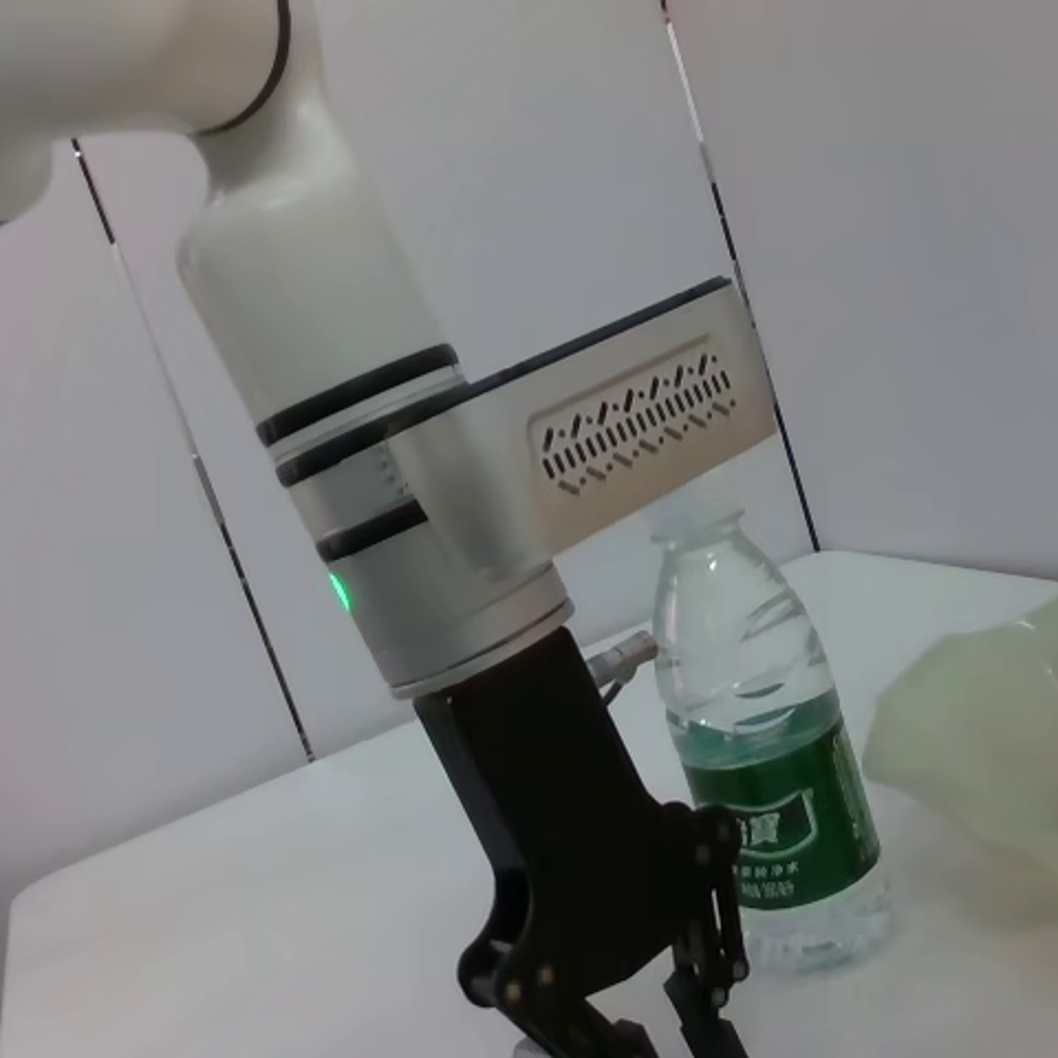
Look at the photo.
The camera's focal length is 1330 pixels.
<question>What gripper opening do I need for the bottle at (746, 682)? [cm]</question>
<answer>about 6cm</answer>
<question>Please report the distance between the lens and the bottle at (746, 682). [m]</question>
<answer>about 0.44m</answer>
